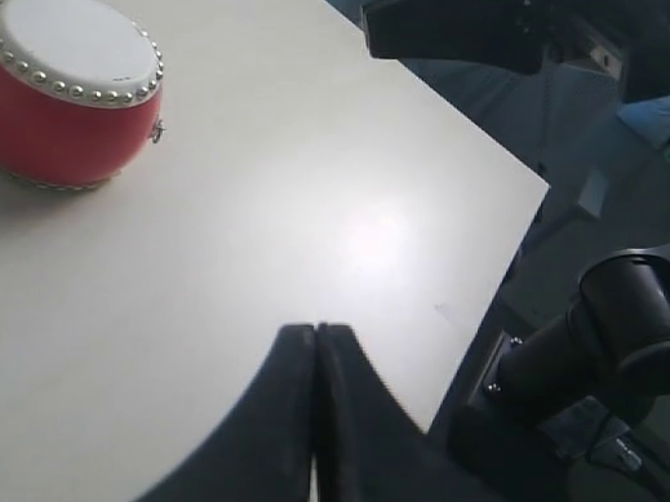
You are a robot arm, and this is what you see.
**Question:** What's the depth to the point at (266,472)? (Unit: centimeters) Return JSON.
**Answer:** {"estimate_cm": 7.2}

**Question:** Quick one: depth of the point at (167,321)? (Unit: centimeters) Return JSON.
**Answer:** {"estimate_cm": 45.7}

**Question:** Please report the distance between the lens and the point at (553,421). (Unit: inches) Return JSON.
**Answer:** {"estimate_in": 20.9}

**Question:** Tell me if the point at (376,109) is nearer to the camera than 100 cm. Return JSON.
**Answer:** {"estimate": true}

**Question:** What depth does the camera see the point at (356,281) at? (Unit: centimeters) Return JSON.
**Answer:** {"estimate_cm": 57.8}

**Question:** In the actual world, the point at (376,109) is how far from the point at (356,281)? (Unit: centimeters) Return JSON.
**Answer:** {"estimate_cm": 29.7}

